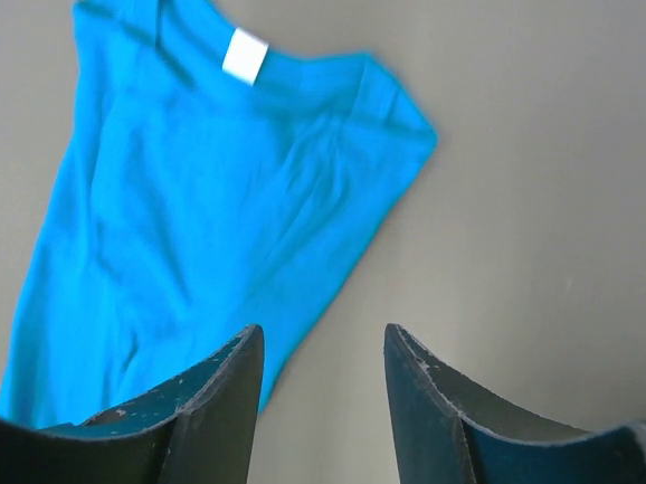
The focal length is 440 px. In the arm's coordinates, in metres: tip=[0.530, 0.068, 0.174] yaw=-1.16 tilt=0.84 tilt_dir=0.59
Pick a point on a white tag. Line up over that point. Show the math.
White tag: pixel (246, 53)
Where the gripper would land: (367, 290)
Offset right in the picture ≈ -0.081 m
Offset up in the picture ≈ 0.157 m
Picture right, in the arm's axes = (cos(yaw), sin(yaw)) = (cos(-1.16), sin(-1.16)) = (0.399, -0.917)
Picture up, in the arm's axes = (-sin(yaw), cos(yaw)) = (0.917, 0.399)
Move = offset right × picture right + offset up × picture up = -0.081 × (0.399, -0.917) + 0.157 × (0.917, 0.399) = (0.112, 0.137) m
Goal = tip + move = (0.530, 0.068) + (0.112, 0.137) = (0.642, 0.205) m
Length of the move = √(0.112² + 0.137²) = 0.177 m
Already lined up (within 0.02 m)? 0.177 ≥ 0.02, so no
